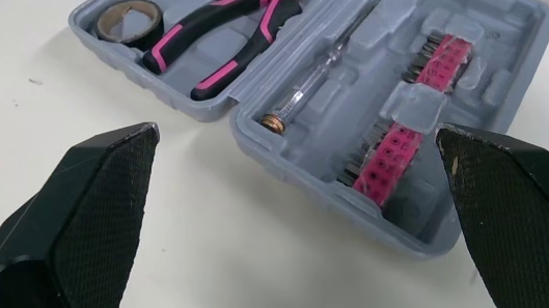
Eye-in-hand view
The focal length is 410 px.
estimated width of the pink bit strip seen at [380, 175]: 0.017 metres.
